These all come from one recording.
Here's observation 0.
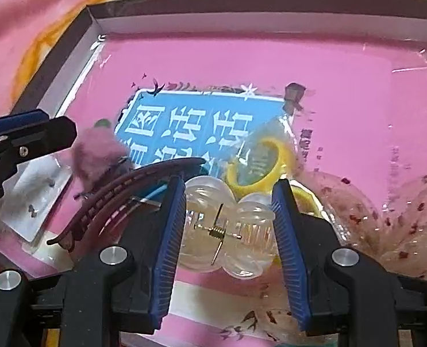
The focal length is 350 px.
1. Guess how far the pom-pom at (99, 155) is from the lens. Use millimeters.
212
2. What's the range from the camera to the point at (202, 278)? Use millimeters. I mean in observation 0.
187
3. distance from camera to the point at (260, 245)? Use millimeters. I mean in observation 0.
136
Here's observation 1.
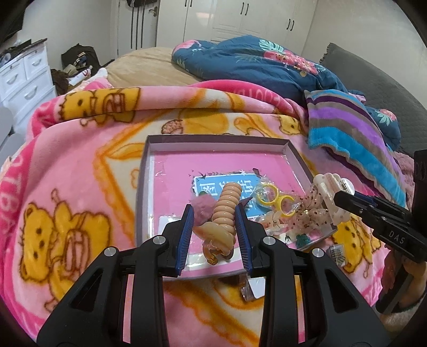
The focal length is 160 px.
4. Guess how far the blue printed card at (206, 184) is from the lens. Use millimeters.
271
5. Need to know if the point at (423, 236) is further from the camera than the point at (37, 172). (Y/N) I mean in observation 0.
N
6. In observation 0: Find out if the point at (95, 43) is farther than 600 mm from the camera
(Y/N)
N
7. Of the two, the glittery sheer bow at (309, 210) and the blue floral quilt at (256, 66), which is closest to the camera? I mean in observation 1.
glittery sheer bow
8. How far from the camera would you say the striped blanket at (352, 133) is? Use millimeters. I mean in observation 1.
288
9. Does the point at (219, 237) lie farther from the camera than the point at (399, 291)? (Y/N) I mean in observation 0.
Y
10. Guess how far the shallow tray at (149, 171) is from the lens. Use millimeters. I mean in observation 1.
267
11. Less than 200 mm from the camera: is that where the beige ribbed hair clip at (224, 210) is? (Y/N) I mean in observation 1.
Y
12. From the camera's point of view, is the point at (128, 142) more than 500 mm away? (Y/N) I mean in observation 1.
N
